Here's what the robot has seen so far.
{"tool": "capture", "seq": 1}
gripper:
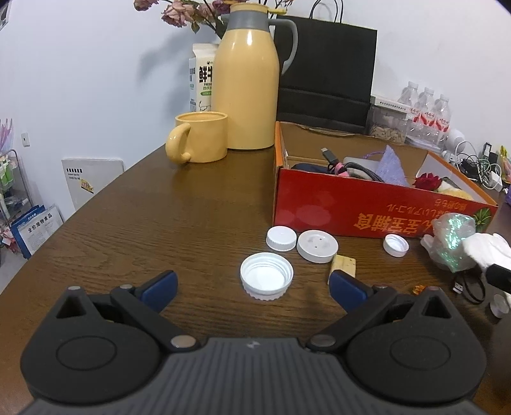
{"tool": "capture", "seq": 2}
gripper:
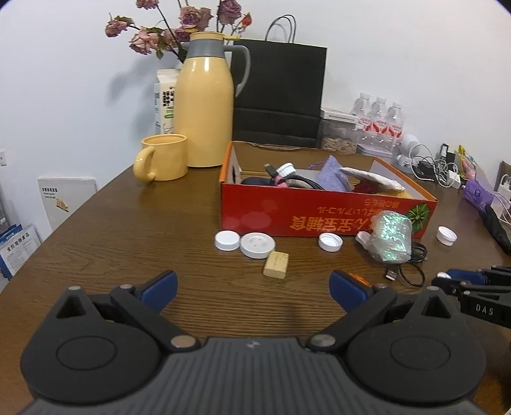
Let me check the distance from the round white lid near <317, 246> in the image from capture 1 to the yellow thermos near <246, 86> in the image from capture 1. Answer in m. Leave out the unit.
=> 0.333
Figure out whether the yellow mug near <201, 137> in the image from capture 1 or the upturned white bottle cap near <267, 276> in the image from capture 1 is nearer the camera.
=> upturned white bottle cap
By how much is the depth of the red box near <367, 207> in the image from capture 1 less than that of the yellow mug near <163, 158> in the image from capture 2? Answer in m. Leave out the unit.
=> 0.199
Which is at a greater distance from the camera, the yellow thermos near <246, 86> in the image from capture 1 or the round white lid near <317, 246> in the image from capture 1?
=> yellow thermos
